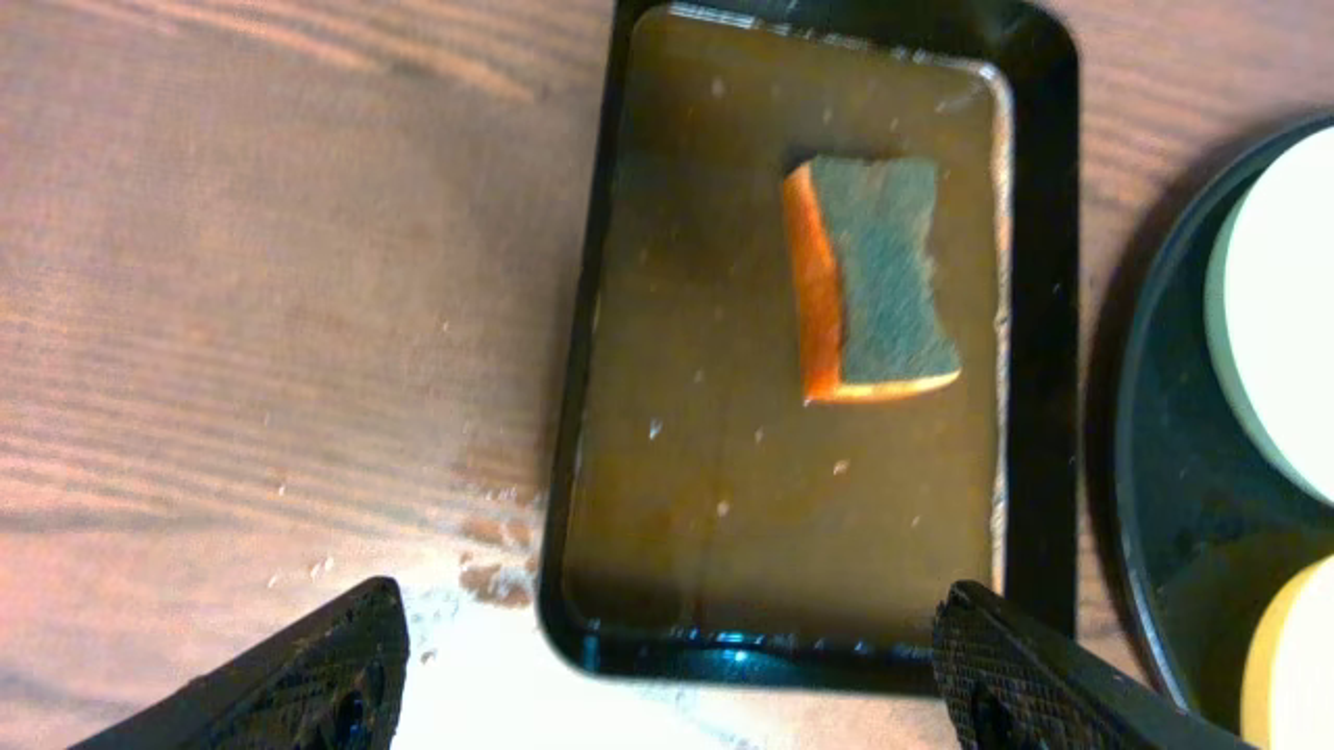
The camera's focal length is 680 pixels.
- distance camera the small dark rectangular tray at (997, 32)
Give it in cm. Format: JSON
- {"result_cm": 28.0}
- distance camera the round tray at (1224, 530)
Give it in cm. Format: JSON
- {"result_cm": 28.5}
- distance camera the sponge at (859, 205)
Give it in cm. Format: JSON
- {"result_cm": 25.4}
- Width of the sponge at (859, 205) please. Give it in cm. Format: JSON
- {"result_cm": 5.1}
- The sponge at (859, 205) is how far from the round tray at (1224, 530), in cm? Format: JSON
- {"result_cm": 21.2}
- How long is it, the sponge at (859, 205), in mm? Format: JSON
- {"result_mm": 91}
